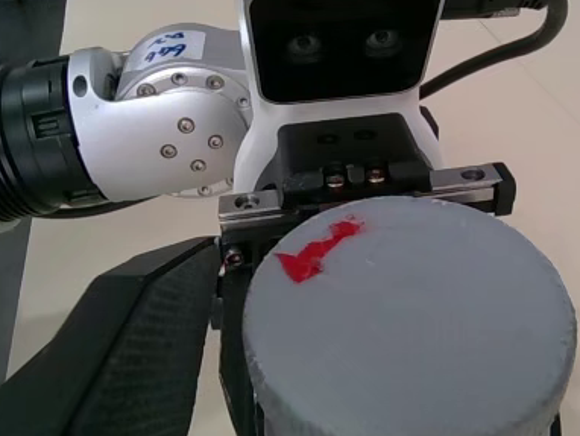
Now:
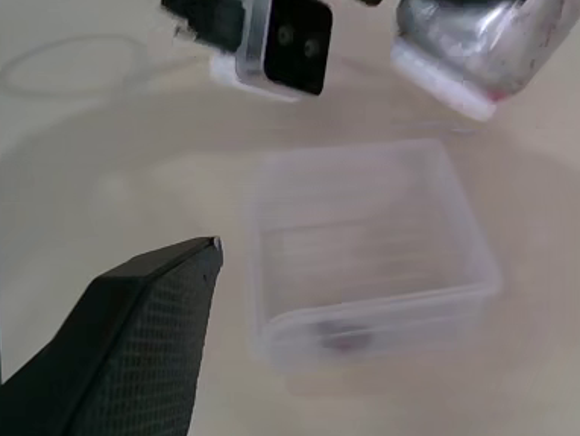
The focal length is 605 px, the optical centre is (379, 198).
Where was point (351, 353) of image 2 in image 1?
out of view
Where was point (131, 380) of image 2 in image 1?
on the gripper
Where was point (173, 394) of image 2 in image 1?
on the gripper
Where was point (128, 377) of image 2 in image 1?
on the gripper
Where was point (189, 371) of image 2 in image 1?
on the gripper
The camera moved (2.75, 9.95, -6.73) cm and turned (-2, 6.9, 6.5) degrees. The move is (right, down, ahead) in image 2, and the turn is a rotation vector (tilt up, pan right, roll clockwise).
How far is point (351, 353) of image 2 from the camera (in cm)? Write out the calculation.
Match in image 1: out of view, so can't triangulate
Estimated depth ≈ 27.3 cm
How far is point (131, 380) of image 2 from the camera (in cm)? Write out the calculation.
Match in image 1: it moves with the camera, so can't triangulate
Estimated depth ≈ 6.7 cm
